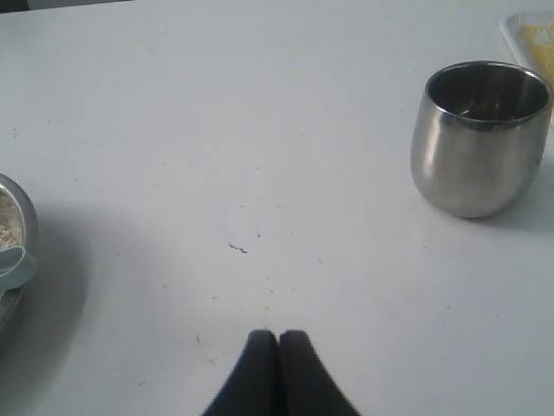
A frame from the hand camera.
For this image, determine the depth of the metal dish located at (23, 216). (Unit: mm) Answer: 301
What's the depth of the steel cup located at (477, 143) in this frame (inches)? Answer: 11.1
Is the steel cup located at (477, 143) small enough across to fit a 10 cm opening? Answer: yes
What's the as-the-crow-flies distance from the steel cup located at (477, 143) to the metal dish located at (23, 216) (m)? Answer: 0.257
